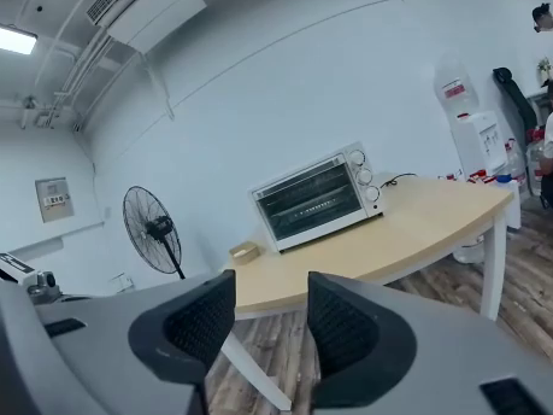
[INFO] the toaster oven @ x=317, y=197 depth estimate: 61.7 cm
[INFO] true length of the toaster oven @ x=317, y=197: 39.8 cm
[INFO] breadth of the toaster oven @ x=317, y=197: 24.2 cm
